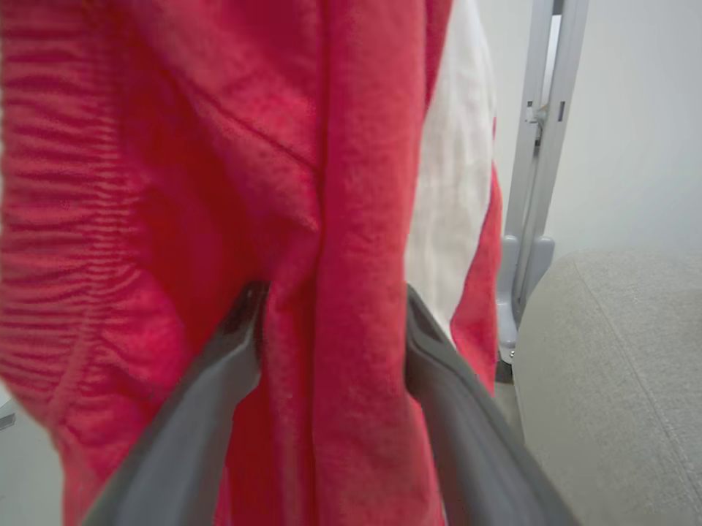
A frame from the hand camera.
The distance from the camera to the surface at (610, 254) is 485 millimeters.
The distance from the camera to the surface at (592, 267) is 474 millimeters.
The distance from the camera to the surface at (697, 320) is 346 millimeters.
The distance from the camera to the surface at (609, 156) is 697 millimeters.
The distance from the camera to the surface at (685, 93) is 631 millimeters.
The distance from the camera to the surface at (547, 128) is 696 millimeters.
